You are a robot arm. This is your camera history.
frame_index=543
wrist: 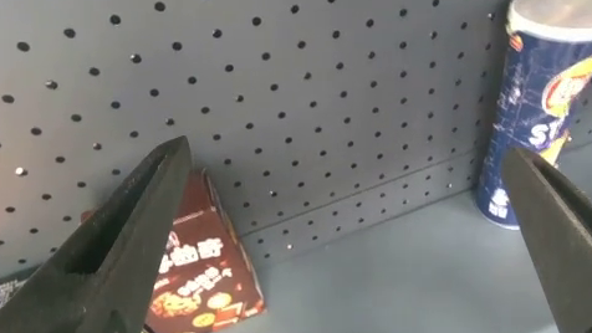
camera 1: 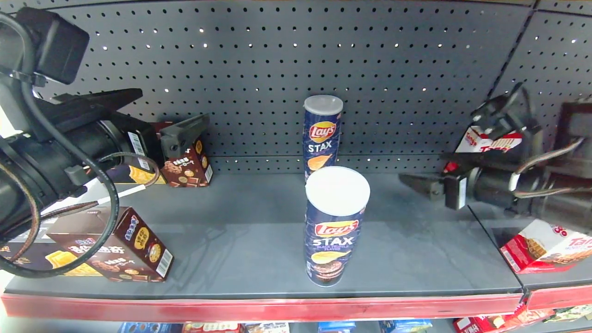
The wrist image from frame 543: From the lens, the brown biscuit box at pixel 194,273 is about 0.29 m away.
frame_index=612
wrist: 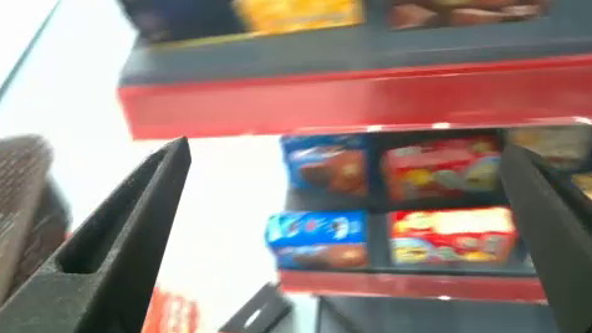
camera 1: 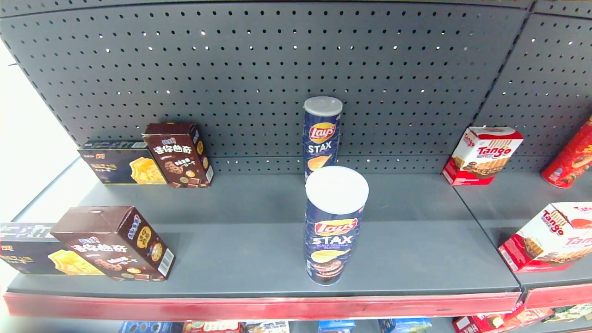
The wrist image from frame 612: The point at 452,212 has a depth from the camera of 0.51 m.
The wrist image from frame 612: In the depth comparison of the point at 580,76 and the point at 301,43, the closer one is the point at 580,76.
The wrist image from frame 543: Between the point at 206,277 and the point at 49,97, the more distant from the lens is the point at 206,277.
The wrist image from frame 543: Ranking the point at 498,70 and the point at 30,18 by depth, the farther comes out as the point at 498,70.
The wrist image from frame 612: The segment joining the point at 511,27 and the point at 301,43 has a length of 0.12 m.
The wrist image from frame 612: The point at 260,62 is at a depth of 0.24 m.
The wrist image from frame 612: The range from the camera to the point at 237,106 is 0.25 m.
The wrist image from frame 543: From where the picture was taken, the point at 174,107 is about 0.27 m away.
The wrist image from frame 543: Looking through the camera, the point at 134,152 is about 0.28 m away.
